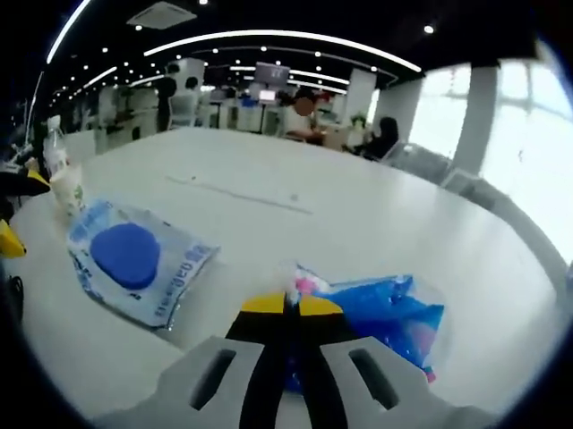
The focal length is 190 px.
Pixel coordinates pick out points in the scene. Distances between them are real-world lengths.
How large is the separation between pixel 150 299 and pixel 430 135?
3.977 metres

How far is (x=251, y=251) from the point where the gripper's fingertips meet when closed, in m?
0.094

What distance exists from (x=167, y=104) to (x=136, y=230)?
11.037ft

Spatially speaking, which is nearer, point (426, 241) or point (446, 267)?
point (446, 267)

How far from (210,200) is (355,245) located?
22.4 cm

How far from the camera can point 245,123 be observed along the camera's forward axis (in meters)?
3.608

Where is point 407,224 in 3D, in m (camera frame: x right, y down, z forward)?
(0.233, 0.028, 0.325)

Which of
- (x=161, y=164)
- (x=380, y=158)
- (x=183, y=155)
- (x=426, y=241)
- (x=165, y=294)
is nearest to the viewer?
(x=165, y=294)

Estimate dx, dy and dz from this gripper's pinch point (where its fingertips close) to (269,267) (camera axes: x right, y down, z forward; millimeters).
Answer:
(-32, 3, 61)

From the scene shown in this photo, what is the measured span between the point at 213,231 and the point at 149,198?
5.67 inches

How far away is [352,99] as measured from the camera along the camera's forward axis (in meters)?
4.376

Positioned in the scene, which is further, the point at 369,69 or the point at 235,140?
the point at 369,69

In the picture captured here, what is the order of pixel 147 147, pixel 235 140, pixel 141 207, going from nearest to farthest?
pixel 141 207
pixel 147 147
pixel 235 140

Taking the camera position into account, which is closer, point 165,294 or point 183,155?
point 165,294

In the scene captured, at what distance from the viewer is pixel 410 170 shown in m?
1.784

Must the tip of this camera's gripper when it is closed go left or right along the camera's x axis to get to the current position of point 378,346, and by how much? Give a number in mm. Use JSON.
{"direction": "right", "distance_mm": 21}

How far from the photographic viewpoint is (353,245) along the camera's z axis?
0.245 m

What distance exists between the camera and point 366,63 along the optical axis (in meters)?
3.514

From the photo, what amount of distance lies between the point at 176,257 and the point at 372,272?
213 millimetres

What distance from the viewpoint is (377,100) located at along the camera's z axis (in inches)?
202.11

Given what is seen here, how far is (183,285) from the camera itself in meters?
0.124

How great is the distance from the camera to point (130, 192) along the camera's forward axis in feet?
0.819

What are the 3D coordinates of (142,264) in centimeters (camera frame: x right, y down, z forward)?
(-14.2, 5.2, 13.6)

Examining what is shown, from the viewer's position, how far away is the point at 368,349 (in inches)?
1.97

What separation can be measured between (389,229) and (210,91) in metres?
3.583

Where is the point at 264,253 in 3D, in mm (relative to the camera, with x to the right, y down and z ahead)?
(-29, 47, 206)

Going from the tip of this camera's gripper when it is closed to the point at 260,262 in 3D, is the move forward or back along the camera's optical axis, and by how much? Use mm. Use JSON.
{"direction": "forward", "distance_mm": 65}
